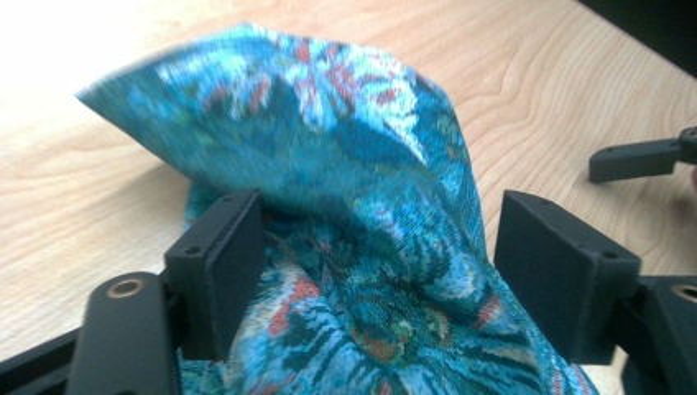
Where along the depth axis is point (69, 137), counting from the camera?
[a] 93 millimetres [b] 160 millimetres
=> [b] 160 millimetres
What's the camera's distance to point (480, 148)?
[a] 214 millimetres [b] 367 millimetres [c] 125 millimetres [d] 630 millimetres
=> [a] 214 millimetres
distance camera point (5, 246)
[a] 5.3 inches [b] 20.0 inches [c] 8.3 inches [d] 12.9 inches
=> [a] 5.3 inches
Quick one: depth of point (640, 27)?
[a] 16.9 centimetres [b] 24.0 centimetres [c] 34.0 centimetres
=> [c] 34.0 centimetres
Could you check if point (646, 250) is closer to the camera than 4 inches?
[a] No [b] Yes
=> [a] No
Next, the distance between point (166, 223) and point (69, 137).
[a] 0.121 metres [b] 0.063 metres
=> [b] 0.063 metres
